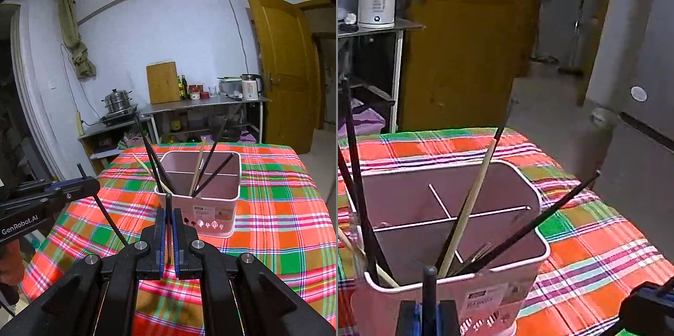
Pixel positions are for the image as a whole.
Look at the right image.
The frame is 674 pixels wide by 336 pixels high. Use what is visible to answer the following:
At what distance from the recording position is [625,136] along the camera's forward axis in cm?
132.4

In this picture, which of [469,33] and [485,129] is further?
[469,33]

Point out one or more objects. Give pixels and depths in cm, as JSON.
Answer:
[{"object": "pink bin", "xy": [523, 269], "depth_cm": 29.5}]

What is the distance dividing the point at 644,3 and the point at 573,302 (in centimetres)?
289.1

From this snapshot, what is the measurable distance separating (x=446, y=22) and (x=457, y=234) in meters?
1.61

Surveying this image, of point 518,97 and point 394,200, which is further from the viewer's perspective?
point 518,97

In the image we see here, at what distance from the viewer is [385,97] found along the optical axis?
1611mm

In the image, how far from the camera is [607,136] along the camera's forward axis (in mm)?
2858

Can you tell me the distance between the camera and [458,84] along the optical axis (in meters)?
1.96

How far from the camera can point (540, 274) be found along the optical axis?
1.414 ft

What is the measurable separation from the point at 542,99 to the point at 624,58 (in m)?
0.78

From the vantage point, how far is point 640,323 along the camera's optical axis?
5.95 inches

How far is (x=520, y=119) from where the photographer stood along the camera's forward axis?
2.73 meters

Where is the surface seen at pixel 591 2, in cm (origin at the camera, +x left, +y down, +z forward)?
(-96.2, -175.8, 379.8)

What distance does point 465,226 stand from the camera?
30.3 centimetres

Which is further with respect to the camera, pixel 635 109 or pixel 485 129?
pixel 635 109

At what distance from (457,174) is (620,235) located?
0.29 meters

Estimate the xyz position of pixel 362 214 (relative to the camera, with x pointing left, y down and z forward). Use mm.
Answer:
(88, 28, 225)
